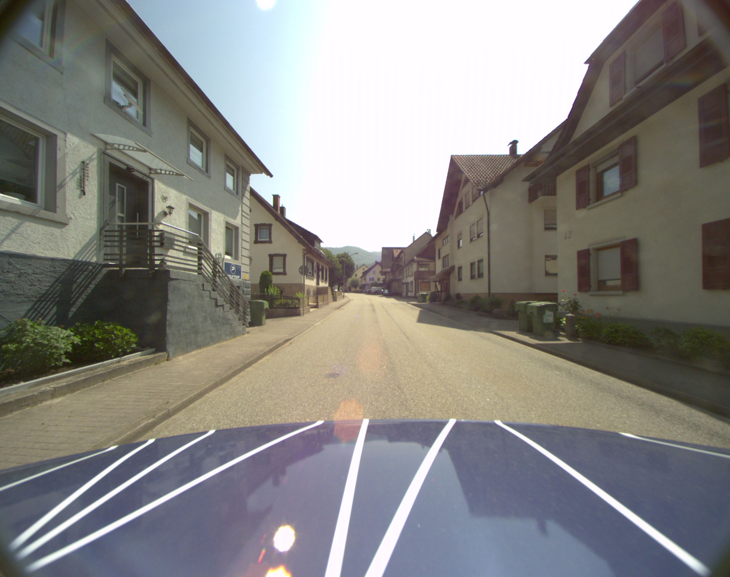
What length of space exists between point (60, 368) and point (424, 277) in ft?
115

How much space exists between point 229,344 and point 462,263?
18.8 metres

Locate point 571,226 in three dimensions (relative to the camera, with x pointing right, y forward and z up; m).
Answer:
(7.76, 9.68, 2.45)

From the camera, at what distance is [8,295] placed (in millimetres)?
3846

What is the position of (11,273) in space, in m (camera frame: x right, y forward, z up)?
(-5.35, 3.86, 0.26)

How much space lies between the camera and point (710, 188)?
5.72 meters

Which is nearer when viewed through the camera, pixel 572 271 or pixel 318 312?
pixel 572 271

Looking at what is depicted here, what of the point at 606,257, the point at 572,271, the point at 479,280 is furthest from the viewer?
the point at 479,280

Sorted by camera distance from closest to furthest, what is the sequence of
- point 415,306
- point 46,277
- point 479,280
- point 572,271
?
point 46,277 → point 572,271 → point 479,280 → point 415,306

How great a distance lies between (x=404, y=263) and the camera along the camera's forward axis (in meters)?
53.7

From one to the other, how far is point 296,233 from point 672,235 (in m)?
19.1

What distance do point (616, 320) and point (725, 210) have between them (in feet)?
11.7

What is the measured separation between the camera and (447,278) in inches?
937

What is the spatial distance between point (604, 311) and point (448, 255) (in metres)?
16.8

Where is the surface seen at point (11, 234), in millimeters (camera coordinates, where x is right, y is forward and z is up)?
(-5445, 3930, 868)

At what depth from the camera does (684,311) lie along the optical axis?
6.19 metres

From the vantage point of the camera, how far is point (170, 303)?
535cm

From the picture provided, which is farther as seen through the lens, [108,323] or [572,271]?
[572,271]

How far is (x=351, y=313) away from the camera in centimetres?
1805

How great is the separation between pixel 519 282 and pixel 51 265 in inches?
748

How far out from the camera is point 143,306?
5.17 m

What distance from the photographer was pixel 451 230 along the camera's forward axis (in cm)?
2374

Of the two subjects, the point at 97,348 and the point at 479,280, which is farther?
the point at 479,280
